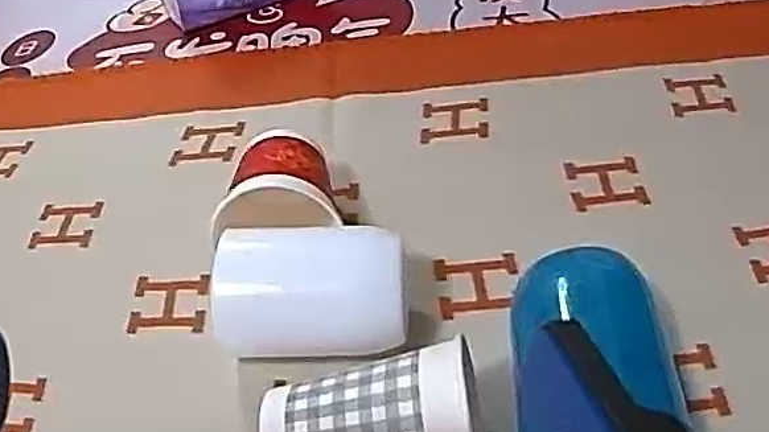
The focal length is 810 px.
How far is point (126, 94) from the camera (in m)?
0.646
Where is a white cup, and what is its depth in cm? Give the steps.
Pixel: (288, 289)
Edge pixels: (210, 295), (405, 290)
Size in the image = sqrt((405 - 210)^2 + (295 - 290)^2) = 195 px
True size: about 9.2 cm
Distance from the camera = focal length * true size / size in the image = 810 * 9.2 / 195 = 38.2 cm
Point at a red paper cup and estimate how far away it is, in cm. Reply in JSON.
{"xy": [280, 177], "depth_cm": 41.3}
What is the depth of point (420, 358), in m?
0.303
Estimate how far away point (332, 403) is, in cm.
30.3
